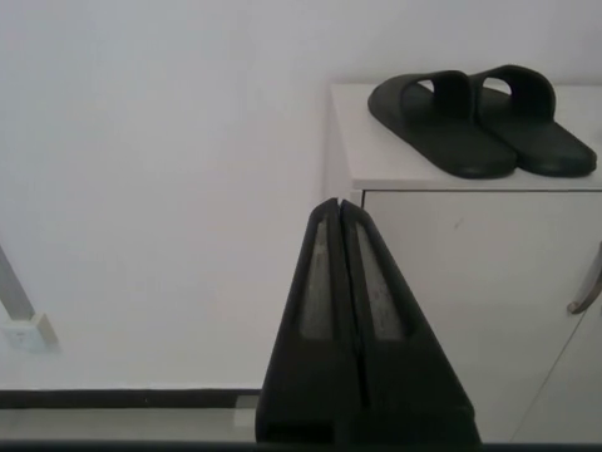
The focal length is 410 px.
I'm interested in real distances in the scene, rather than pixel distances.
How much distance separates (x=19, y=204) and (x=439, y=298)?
53.6 centimetres

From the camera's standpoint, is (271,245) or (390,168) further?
(271,245)

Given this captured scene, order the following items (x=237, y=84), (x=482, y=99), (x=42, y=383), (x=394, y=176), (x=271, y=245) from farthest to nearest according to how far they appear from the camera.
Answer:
(x=42, y=383) → (x=271, y=245) → (x=237, y=84) → (x=482, y=99) → (x=394, y=176)

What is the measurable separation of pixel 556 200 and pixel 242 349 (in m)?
0.554

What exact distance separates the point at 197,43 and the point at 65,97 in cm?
16.7

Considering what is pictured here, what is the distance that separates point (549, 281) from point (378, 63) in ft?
0.957

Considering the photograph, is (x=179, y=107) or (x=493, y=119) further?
(x=179, y=107)

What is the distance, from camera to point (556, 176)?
0.280m

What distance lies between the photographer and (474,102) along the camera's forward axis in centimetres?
33.7

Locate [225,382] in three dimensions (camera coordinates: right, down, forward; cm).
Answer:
(-14.2, 29.0, 74.6)

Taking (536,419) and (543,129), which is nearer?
(543,129)

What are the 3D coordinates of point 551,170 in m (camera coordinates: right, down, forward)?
(0.172, -0.038, 0.276)

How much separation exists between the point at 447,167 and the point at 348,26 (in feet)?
0.814

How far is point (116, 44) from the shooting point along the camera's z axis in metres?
0.440

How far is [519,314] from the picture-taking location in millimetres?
349

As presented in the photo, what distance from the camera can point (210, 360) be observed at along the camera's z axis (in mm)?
713

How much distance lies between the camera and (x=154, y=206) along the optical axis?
21.41 inches

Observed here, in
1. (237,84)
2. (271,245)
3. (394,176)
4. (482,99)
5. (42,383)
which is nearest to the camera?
(394,176)

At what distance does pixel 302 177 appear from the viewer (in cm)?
52.6

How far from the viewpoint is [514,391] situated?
42.0cm

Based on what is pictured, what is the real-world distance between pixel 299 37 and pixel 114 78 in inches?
8.35

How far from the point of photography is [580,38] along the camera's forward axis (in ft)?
1.514

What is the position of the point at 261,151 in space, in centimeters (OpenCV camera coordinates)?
(-5.1, -9.3, 50.8)
